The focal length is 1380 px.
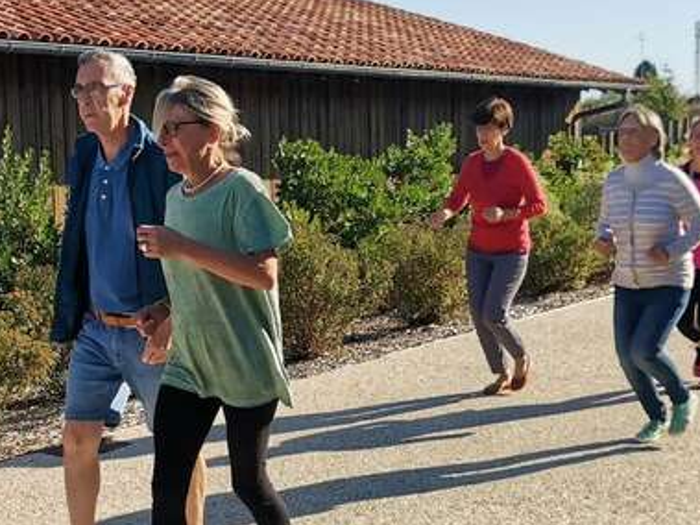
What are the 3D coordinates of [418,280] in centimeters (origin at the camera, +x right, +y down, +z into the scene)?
(55, 14, 1119)

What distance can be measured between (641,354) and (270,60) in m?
9.10

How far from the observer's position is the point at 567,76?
67.7 ft

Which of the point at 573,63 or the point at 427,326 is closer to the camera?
the point at 427,326

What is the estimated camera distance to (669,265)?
662 centimetres

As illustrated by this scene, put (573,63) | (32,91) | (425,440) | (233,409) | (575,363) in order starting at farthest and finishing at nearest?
1. (573,63)
2. (32,91)
3. (575,363)
4. (425,440)
5. (233,409)

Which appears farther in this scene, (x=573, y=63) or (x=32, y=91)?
(x=573, y=63)

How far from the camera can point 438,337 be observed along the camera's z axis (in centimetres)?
1062

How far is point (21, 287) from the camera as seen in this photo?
9.30 metres

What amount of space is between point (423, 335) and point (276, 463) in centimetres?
427

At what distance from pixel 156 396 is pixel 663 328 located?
302cm

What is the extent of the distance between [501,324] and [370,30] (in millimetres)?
12623

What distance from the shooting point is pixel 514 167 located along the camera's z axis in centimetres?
783

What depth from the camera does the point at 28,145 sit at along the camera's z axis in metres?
13.1

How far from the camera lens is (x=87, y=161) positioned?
481 centimetres

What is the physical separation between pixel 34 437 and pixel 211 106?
13.2ft

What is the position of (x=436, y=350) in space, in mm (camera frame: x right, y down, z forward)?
(618, 624, 9824)

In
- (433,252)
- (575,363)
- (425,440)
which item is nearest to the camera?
(425,440)

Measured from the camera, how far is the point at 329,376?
29.7 ft

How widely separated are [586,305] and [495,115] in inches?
174

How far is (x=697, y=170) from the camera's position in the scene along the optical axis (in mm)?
8033

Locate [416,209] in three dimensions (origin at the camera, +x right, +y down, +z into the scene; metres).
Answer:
(0.66, -0.52, 13.74)
